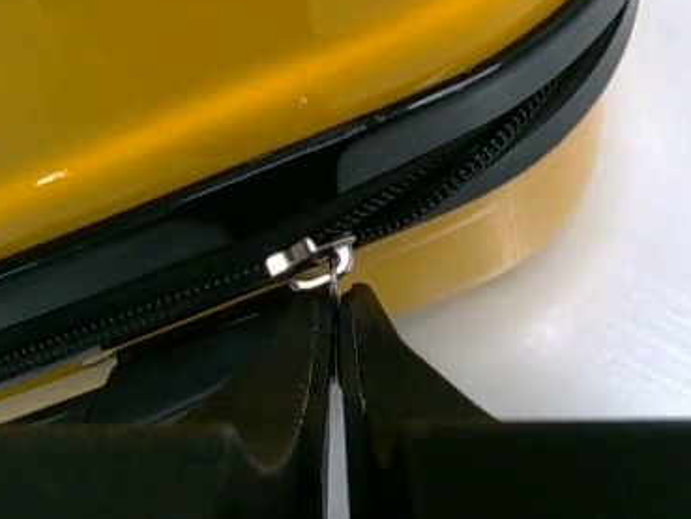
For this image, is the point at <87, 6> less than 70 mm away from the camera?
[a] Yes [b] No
b
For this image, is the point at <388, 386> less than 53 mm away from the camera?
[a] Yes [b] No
b
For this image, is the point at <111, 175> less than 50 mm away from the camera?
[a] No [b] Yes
a
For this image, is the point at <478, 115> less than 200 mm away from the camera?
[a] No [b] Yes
b
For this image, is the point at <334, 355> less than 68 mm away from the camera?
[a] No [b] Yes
a
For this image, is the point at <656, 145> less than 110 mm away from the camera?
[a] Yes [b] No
b
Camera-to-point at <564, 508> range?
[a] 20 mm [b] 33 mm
b
